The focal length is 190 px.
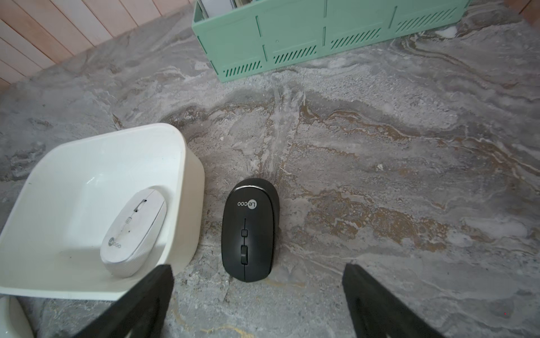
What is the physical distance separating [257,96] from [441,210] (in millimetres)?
247

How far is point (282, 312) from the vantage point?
18.1 centimetres

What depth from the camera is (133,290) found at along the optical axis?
0.07 metres

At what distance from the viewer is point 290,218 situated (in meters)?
0.21

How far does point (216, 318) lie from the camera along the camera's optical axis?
194 mm

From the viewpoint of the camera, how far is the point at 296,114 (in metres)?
0.26

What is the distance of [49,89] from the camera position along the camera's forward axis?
19.23 inches

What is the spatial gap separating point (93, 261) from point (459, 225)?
42.1 cm

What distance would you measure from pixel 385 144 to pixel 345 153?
0.142 feet

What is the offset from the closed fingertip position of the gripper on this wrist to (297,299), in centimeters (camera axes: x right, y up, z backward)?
(3.7, -6.8, -8.6)

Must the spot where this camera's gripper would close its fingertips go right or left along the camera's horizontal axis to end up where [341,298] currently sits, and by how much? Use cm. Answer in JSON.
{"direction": "right", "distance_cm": 7.5}

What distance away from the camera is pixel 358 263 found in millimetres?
179

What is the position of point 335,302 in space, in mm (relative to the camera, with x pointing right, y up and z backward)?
(71, -116, -172)

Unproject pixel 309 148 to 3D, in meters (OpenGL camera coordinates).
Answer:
(0.063, 0.021, -0.234)

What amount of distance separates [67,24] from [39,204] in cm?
44.8

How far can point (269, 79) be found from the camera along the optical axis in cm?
29.2

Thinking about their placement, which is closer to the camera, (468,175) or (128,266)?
(468,175)

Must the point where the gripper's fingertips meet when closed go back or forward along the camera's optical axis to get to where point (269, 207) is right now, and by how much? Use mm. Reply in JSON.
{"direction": "forward", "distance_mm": 98}

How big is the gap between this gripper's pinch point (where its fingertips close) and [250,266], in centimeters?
9.9

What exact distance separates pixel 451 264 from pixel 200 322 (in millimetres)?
240

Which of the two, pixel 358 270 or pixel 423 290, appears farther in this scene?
pixel 423 290

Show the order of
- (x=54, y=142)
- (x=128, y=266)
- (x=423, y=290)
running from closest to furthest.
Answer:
(x=423, y=290), (x=128, y=266), (x=54, y=142)

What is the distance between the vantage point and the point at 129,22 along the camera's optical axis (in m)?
0.46

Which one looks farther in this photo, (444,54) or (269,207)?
(444,54)

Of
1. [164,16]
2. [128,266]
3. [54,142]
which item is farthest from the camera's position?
[164,16]

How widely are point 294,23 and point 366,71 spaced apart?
111 mm

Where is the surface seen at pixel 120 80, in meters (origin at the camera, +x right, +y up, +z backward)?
(-0.299, 0.173, -0.408)
